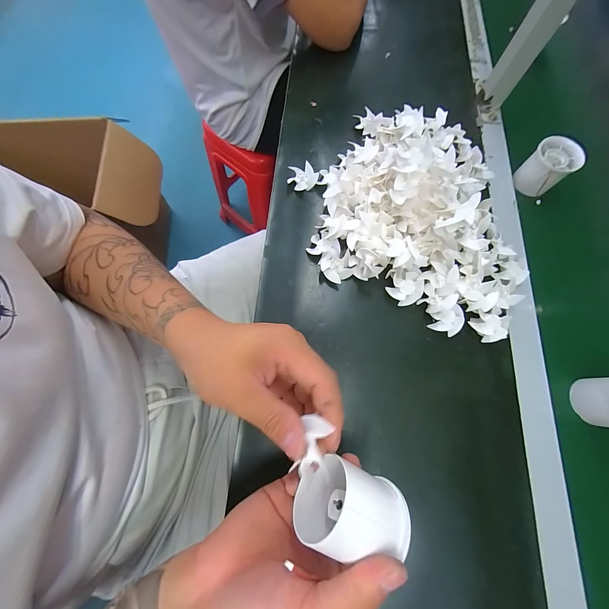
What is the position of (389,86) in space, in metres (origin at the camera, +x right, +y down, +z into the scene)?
(0.155, -0.398, 0.495)

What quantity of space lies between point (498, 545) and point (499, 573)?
21 millimetres

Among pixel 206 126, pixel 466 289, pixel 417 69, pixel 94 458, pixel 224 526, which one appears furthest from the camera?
pixel 206 126

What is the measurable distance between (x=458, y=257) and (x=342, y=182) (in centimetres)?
16.4

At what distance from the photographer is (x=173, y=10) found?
47.8cm

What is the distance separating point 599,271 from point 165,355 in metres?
1.166

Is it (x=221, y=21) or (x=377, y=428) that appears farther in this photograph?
(x=221, y=21)

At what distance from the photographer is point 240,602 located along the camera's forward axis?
5.89 inches

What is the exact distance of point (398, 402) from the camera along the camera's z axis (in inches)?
11.86

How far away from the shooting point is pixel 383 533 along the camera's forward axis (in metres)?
0.159

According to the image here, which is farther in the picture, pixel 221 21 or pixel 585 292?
pixel 585 292

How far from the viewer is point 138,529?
0.981 feet

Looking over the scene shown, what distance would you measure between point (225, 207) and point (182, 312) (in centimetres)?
95.3

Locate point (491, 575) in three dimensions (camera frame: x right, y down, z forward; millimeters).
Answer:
(174, 252, 252)

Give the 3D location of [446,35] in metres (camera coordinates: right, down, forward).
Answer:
(0.247, -0.466, 0.469)

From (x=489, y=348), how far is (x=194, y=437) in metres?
0.385

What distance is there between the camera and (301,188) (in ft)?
1.239

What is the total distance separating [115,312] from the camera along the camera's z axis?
0.876 ft

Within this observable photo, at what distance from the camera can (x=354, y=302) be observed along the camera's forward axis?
1.106 feet

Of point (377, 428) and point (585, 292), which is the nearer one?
point (377, 428)

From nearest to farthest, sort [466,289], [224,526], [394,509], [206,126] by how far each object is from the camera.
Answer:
[394,509] → [224,526] → [466,289] → [206,126]

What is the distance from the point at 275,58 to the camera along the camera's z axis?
1.841 feet

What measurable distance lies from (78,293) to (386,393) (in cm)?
34.6
